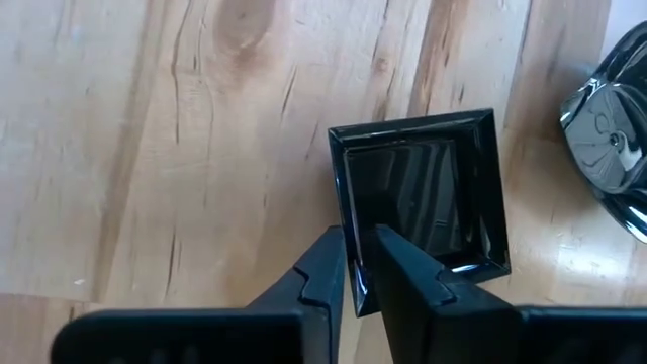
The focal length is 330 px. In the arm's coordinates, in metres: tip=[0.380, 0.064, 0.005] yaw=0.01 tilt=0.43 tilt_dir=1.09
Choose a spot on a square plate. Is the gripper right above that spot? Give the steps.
Square plate: at (420, 192)
Spot straight below the gripper: (360, 238)
Error right in the image ≈ 0.023 m
Error up in the image ≈ 0.016 m
Image right, in the arm's axes = (cos(yaw), sin(yaw)) = (cos(0.01), sin(0.01)) = (1.000, 0.010)
Image up, in the arm's axes = (-sin(yaw), cos(yaw)) = (-0.010, 1.000)
Move = error right × image right + error up × image up = 0.023 × (1.000, 0.010) + 0.016 × (-0.010, 1.000) = (0.023, 0.016) m
New position = tip + move = (0.380, 0.064) + (0.023, 0.016) = (0.403, 0.080) m
Distance to move = √(0.023² + 0.016²) = 0.028 m
Lined up (within 0.02 m)? 0.028 ≥ 0.02, so no
